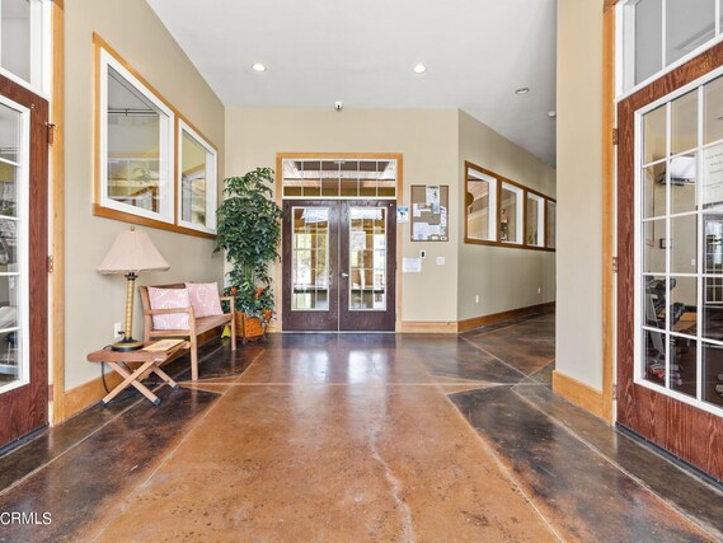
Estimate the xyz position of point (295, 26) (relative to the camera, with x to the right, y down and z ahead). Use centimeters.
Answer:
(-66, -241, 349)

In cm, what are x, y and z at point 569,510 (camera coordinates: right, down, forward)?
(85, 98, 152)

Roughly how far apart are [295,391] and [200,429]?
32.4 inches

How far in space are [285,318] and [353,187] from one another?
2.26 metres

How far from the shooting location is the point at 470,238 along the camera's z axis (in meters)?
5.84

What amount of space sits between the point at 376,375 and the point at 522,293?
4.80 metres

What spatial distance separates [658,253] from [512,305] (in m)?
4.82

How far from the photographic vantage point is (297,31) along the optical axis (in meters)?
3.57

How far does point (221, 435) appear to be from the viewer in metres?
2.08

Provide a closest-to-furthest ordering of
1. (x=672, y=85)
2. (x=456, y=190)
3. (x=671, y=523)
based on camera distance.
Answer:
(x=671, y=523)
(x=672, y=85)
(x=456, y=190)

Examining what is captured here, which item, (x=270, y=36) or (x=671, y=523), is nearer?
(x=671, y=523)

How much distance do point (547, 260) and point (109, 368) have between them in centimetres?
775

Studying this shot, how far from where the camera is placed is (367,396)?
2756mm

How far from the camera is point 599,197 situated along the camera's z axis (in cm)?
248

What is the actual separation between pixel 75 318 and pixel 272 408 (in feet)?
4.78

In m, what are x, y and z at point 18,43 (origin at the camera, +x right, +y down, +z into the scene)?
(-1.99, -1.32, 1.98)

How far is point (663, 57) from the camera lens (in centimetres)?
210

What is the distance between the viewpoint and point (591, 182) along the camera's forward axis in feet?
8.36

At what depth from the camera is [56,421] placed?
212 centimetres

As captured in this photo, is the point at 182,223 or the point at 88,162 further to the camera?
the point at 182,223

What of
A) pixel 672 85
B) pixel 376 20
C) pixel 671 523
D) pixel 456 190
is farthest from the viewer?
pixel 456 190

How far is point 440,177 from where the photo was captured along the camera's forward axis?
548cm

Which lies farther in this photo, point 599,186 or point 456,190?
point 456,190
